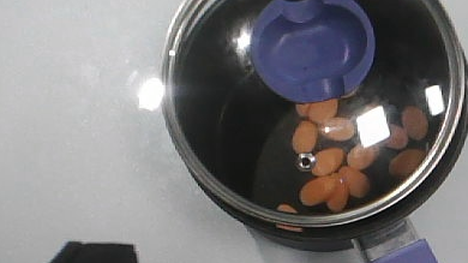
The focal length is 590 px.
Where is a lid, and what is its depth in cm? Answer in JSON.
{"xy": [315, 64], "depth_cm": 29.0}
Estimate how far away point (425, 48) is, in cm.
34.1
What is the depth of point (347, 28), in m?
0.290
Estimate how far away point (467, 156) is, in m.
0.409
